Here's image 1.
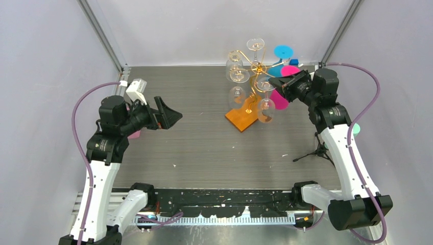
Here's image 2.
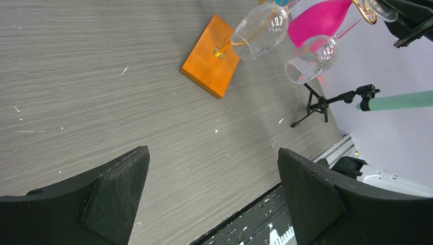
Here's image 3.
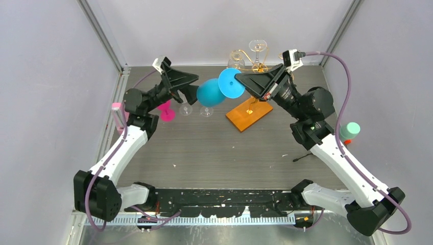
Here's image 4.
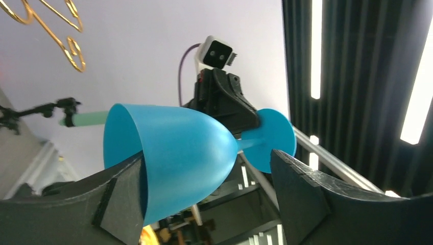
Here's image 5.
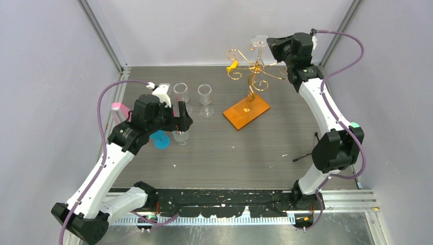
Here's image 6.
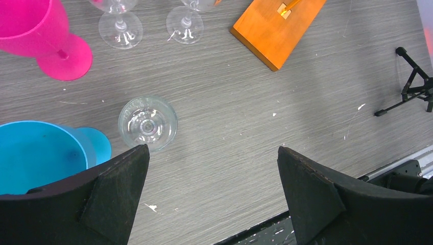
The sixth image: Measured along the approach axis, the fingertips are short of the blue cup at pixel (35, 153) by 0.045 m.
